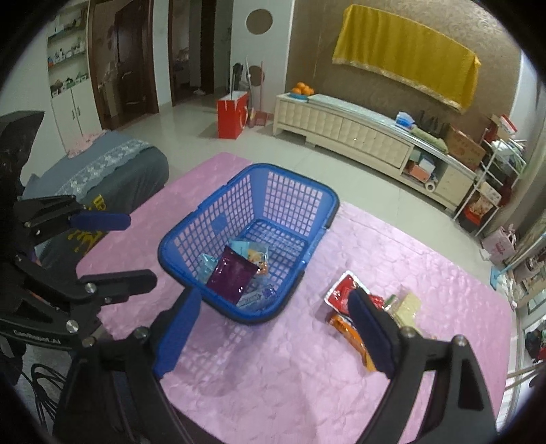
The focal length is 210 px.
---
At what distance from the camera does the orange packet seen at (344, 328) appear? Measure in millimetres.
298 millimeters
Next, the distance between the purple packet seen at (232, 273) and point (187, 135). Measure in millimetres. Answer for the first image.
1911 millimeters
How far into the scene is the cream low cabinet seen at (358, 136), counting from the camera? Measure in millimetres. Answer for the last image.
1370 millimeters
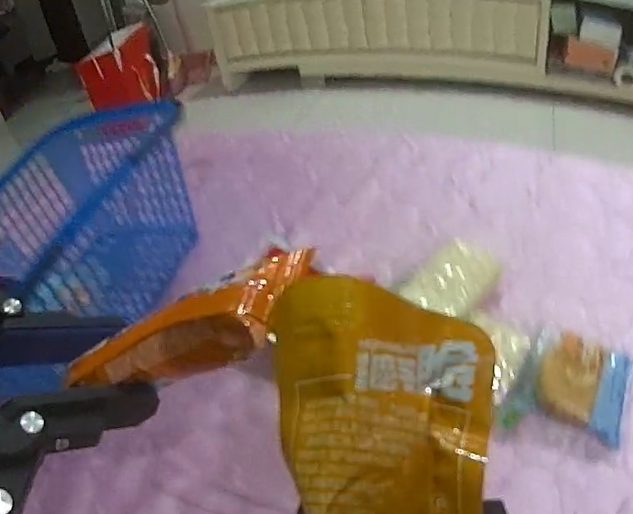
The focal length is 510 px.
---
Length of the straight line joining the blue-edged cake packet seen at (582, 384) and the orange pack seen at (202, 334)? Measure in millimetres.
221 millimeters
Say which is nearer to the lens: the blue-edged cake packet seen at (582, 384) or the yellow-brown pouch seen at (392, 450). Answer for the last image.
The yellow-brown pouch
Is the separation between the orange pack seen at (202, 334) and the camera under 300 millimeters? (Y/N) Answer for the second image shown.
Y
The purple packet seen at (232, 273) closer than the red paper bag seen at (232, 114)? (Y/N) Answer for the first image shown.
Y
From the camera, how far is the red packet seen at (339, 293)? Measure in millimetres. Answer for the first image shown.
342 millimeters
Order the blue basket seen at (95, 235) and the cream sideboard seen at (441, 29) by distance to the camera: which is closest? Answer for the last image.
The blue basket
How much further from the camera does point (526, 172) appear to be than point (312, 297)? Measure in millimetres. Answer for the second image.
342 millimeters
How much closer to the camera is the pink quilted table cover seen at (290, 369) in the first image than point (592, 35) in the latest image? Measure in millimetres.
1025 millimeters
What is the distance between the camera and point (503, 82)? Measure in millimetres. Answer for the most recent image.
1516 millimeters
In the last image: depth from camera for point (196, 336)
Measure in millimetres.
138 millimeters
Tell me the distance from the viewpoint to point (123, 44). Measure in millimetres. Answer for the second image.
1635 millimeters
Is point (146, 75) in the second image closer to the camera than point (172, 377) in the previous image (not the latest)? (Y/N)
N
